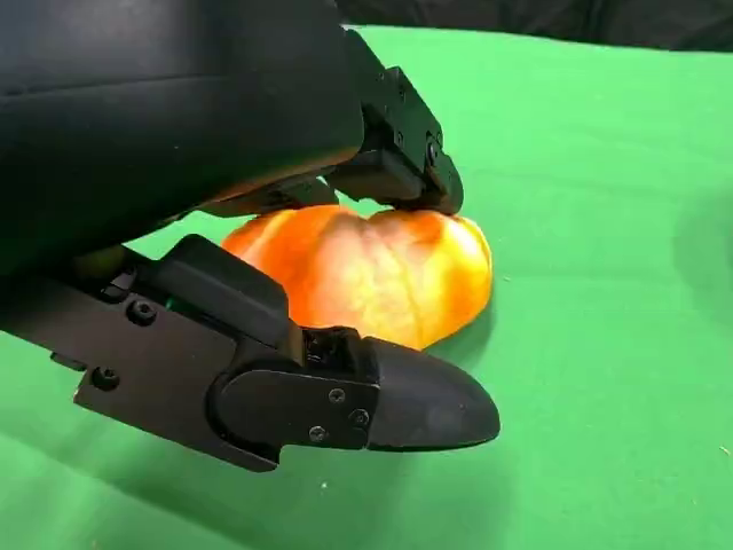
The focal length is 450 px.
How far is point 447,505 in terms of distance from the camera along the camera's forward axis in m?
0.129

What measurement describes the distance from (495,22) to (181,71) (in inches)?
37.01

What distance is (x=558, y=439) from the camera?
0.141 metres

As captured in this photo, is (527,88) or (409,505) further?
(527,88)

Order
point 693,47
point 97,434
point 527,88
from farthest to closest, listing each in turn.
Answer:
point 693,47
point 527,88
point 97,434

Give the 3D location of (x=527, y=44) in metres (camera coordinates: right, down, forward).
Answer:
(0.158, -0.239, 0.457)

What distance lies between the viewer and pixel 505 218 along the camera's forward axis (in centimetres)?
23.1

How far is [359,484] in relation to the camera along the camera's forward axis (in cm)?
13.5

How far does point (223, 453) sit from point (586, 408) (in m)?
0.119

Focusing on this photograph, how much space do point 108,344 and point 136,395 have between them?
0.034 feet

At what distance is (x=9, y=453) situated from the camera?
0.150m

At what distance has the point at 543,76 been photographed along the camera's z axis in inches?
15.19

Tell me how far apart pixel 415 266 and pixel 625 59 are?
0.390 m

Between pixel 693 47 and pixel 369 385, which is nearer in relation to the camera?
pixel 369 385

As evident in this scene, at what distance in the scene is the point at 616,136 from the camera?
0.292 metres

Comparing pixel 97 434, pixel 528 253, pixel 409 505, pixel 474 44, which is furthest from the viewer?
pixel 474 44

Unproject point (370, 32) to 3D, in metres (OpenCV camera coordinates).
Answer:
(-0.003, -0.290, 0.529)

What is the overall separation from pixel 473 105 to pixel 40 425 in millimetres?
326

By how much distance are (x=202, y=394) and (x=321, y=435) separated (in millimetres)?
23

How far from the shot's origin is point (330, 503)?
13.1cm

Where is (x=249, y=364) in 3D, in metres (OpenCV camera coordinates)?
(-0.022, 0.016, 0.080)

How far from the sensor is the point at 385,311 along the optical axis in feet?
0.456
